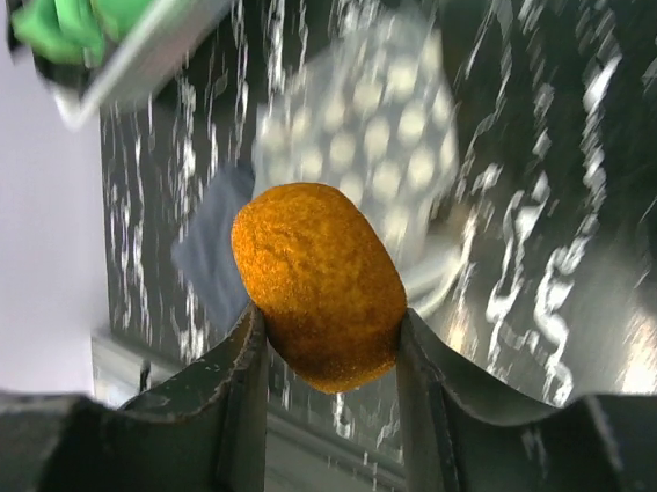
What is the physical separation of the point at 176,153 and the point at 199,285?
0.19 metres

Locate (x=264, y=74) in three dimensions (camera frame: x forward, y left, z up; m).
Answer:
(0.517, 0.072, 0.193)

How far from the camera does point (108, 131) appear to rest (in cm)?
73.7

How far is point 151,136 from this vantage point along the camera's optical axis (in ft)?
2.18

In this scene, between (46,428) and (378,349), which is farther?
(378,349)

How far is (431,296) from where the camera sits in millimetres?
418

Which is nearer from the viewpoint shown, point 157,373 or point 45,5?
point 45,5

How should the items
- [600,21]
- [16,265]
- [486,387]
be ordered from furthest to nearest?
[16,265]
[600,21]
[486,387]

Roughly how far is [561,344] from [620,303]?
54mm

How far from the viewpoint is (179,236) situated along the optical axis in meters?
0.65

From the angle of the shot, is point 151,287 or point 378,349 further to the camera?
point 151,287

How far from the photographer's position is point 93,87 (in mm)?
542

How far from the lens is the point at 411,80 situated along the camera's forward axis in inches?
16.05

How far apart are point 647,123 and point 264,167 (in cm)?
37.1

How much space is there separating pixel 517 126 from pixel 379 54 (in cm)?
14.9

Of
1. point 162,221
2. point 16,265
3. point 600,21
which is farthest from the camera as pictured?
point 16,265

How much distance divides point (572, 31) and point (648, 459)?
377 millimetres

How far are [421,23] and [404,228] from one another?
182 millimetres

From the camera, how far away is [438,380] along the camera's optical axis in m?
0.09

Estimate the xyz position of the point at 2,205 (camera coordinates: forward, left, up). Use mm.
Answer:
(709, 501, 62)

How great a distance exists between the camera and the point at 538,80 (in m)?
0.34

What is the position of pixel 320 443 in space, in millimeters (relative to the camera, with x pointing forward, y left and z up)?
(522, 9, -231)

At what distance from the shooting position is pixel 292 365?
93 millimetres
